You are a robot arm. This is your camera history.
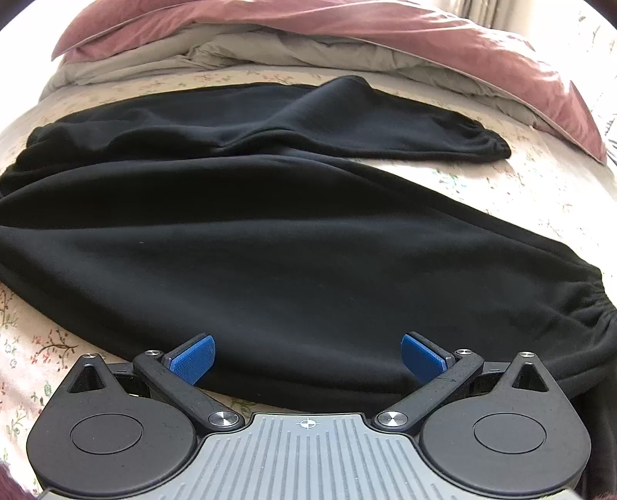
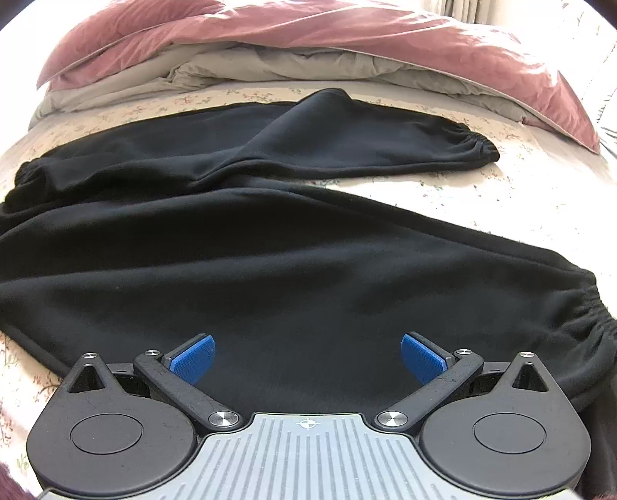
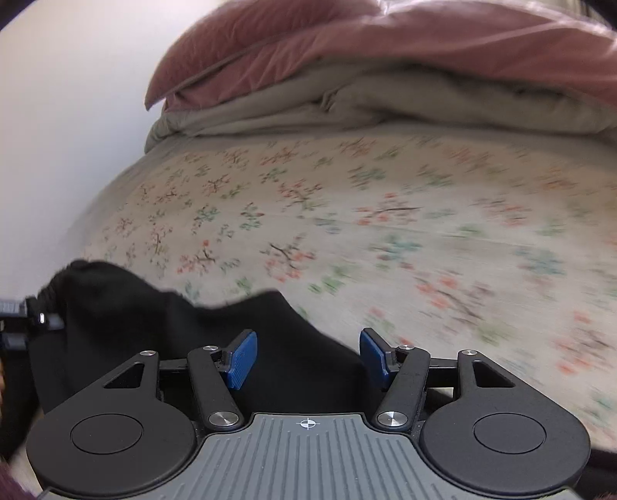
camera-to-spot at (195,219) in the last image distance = 0.322 m
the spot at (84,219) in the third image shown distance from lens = 0.463 m
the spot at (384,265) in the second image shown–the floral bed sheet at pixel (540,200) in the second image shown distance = 0.291 m
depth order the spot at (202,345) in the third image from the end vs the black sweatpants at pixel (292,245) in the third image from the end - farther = the black sweatpants at pixel (292,245) in the third image from the end
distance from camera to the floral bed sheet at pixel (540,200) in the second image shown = 0.302 m
